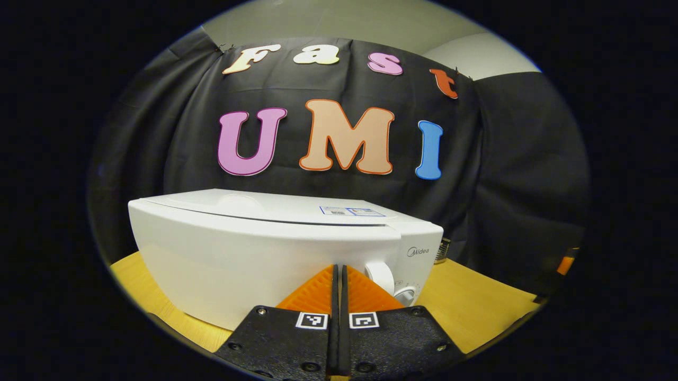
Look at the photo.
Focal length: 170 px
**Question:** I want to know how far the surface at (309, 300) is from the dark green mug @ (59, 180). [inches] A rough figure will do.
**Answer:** I don't see the dark green mug anywhere in the frame.

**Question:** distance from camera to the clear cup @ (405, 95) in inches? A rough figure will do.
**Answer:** I can't answer that: there isn't a clear cup in the photo.

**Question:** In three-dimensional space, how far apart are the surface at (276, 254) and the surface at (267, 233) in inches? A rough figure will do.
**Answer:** About 1 in.

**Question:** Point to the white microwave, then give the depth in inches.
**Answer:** (254, 254), 5 in

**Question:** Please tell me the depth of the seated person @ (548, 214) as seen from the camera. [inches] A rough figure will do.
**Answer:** I can't see the seated person here.

